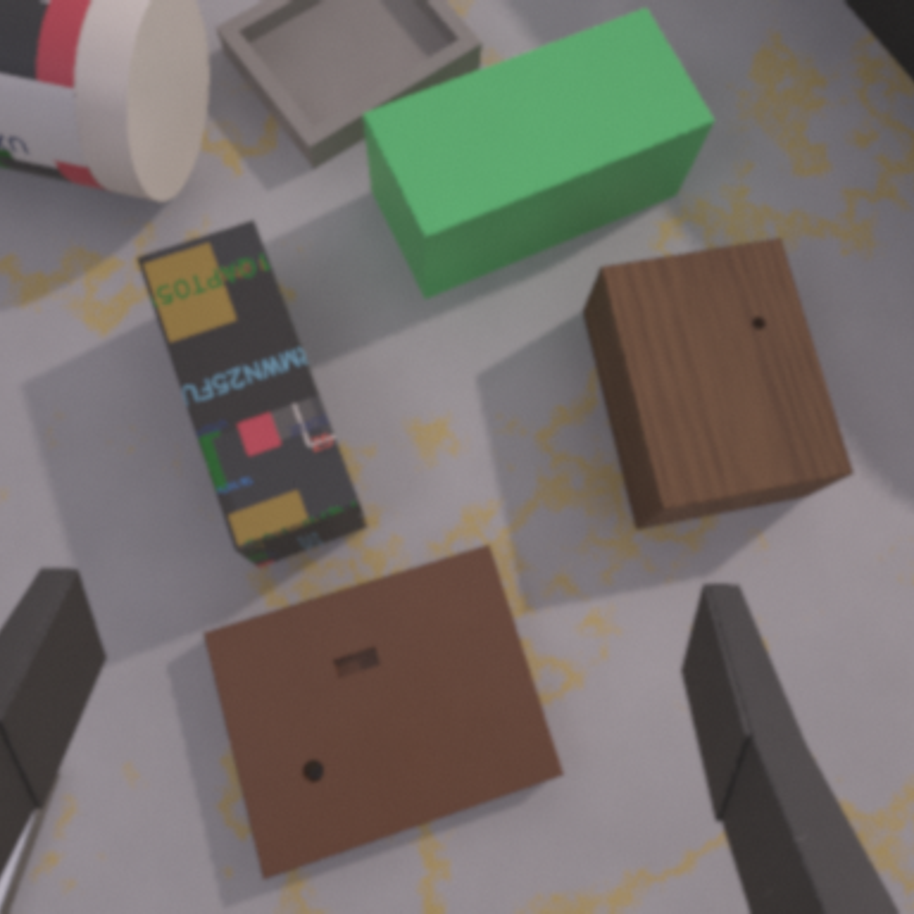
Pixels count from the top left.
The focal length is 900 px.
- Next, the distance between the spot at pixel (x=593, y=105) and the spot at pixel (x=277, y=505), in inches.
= 6.0
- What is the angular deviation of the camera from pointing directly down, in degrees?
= 15
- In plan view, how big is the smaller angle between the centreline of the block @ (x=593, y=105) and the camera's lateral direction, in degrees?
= 25
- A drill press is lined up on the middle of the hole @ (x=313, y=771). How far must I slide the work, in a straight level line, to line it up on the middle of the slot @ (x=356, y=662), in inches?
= 1.3
